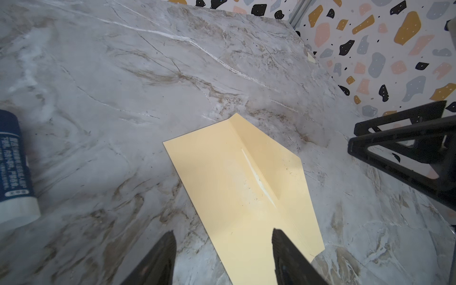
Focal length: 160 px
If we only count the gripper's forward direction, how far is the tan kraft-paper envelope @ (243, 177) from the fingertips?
12.5 cm
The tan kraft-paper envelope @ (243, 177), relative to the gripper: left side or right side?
Right
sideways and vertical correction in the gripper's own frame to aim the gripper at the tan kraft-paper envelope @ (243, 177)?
Right by 2.8 cm; down by 4.7 cm
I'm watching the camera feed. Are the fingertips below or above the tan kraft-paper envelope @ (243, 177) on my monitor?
Below
